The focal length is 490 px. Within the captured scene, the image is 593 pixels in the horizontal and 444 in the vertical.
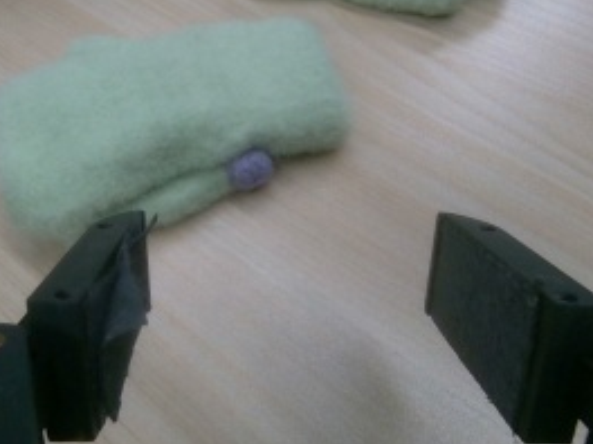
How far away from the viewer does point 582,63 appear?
193mm

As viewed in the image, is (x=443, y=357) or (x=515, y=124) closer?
(x=443, y=357)

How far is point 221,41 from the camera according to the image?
0.17 meters

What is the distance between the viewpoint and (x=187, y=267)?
141mm

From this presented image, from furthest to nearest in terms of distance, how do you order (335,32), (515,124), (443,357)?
1. (335,32)
2. (515,124)
3. (443,357)

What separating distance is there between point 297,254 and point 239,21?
10.8 cm

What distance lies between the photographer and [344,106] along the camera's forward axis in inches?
6.46

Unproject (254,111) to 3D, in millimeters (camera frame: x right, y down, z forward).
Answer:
(-13, -35, 154)

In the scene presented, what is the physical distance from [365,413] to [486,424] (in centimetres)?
2.9

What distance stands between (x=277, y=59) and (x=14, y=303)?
4.52 inches

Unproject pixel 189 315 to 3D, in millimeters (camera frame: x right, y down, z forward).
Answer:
(-30, 26, 134)

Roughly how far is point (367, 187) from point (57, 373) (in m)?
0.12

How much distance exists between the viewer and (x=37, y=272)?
13.8 centimetres

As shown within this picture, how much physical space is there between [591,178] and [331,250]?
0.292 ft

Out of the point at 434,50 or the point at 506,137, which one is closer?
the point at 506,137

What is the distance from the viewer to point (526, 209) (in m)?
0.16

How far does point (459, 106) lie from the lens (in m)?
0.18

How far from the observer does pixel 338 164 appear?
16.3 cm

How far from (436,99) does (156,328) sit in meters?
0.12

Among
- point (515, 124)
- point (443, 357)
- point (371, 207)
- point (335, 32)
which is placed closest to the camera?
point (443, 357)

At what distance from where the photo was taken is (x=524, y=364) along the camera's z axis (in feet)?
0.24

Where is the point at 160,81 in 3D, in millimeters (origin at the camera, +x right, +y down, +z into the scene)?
(-45, -46, 156)

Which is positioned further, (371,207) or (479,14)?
(479,14)
